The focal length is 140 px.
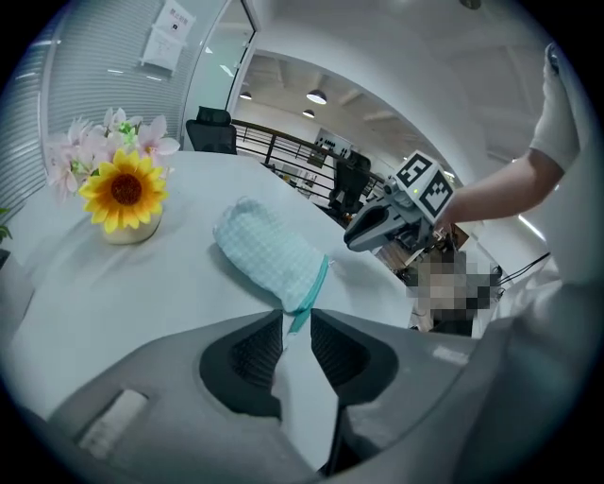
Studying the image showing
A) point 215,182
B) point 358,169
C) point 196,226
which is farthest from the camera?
point 358,169

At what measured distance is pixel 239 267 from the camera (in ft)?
0.59

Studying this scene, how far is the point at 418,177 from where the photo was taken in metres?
0.16

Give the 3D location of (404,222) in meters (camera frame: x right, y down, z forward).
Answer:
(0.160, -0.027, 0.186)

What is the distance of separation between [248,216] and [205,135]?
1.37m

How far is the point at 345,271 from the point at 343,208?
5.958 feet

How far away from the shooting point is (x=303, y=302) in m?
0.18

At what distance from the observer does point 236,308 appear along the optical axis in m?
0.15

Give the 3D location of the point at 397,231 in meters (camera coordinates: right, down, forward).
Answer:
(0.159, -0.015, 0.203)

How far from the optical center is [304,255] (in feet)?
0.75

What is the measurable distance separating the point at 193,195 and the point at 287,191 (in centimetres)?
32.5

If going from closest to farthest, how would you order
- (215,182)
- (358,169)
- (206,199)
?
1. (206,199)
2. (215,182)
3. (358,169)

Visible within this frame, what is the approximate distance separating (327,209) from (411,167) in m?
2.31

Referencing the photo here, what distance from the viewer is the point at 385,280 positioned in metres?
0.31

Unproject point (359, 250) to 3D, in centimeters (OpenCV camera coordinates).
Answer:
(10.8, 1.8, 24.5)

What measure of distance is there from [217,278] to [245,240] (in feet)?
0.21

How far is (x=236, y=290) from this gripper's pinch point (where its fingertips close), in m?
0.11

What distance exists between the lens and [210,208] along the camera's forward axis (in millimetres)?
279

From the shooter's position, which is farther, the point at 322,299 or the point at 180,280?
the point at 322,299

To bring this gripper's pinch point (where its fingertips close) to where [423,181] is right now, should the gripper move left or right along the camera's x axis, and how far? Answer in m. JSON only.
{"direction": "right", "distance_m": 0.159}

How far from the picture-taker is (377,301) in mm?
247

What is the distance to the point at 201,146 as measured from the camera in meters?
0.93

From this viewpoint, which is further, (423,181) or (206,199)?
(206,199)

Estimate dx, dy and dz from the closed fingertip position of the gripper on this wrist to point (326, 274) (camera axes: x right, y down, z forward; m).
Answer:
(0.038, 0.004, 0.126)

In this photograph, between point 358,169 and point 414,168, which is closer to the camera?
point 414,168

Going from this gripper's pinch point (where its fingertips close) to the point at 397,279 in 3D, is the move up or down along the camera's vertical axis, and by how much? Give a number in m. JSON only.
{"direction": "down", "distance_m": 0.051}

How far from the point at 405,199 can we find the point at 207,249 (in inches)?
12.47
